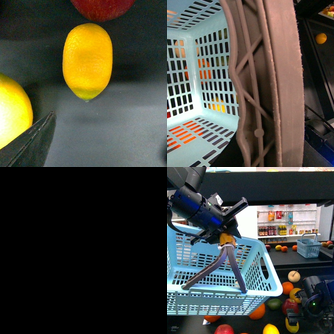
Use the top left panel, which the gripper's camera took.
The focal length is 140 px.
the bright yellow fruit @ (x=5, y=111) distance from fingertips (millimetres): 95
